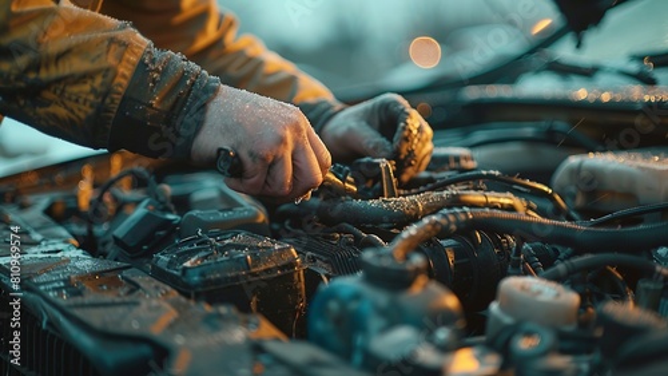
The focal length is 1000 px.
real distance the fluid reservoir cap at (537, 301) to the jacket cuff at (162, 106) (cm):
43
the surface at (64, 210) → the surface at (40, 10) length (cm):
38
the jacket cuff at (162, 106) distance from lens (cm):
97
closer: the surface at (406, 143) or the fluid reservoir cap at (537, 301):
fluid reservoir cap at (537, 301)
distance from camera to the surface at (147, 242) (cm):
104
